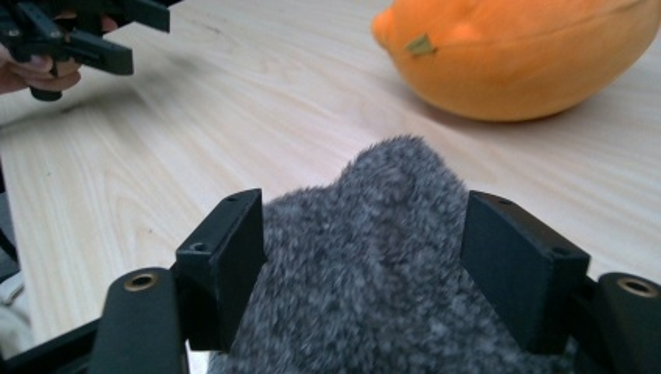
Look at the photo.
The range from the camera to the spot at pixel 114,349 is 0.05 meters.
Straight-line distance, the spot at pixel 181,142 to the spot at pixel 345,25: 0.22 meters.
From the viewpoint of this photo, the spot at pixel 649,192 is 0.17 meters away.
From the lens, the spot at pixel 538,95 is about 0.19 meters away.
In this image, the depth of the spot at pixel 181,142 is roughly 0.28 meters.
The 3D distance between the spot at pixel 103,194 and the spot at pixel 649,192 comes to 0.34 meters.
Along the camera's viewing axis, the spot at pixel 345,25 is 0.38 meters out.
When the spot at pixel 42,312 and the spot at pixel 103,194 are compared by camera distance, the farther is the spot at pixel 103,194.
